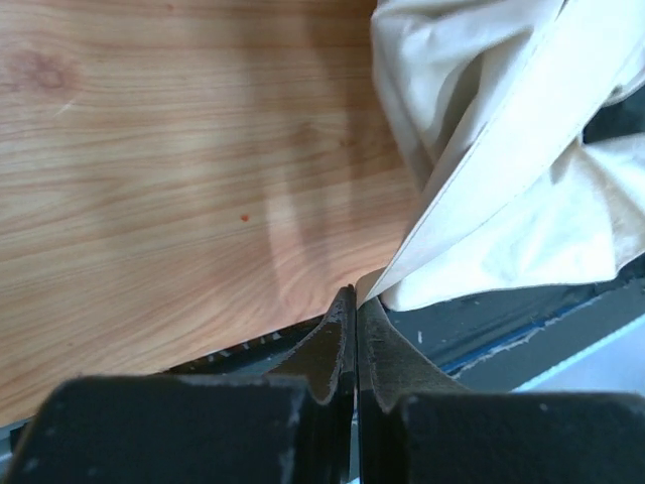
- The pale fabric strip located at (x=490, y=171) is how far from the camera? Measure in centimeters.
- 11.2 cm
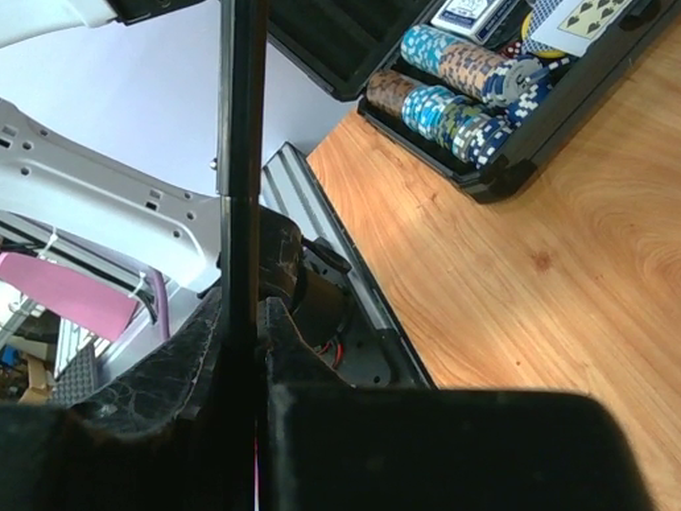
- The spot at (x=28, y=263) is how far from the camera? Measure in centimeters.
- 74.1 cm
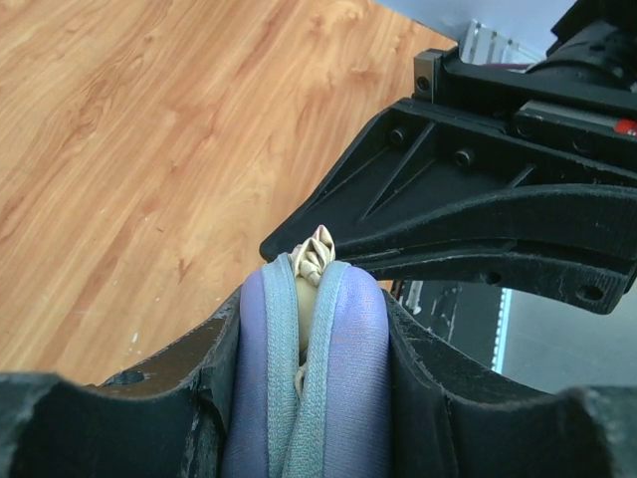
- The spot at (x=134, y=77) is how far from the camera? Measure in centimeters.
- 48.5 cm
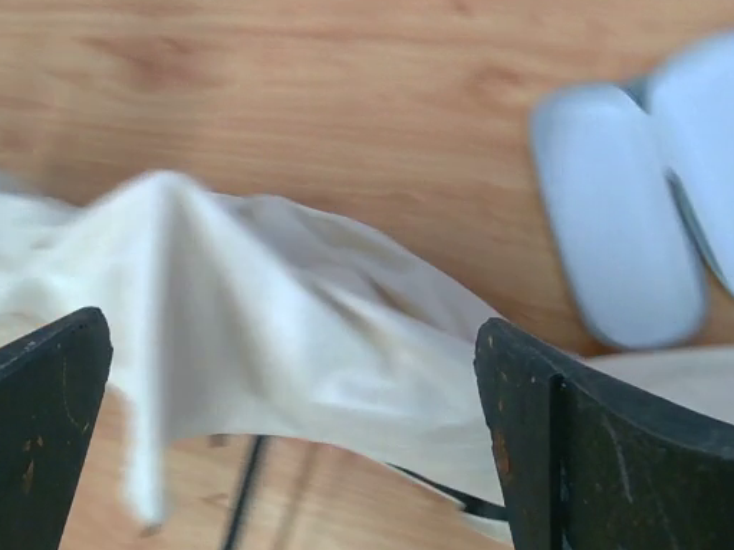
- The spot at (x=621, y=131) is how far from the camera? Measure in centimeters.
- 42.6 cm
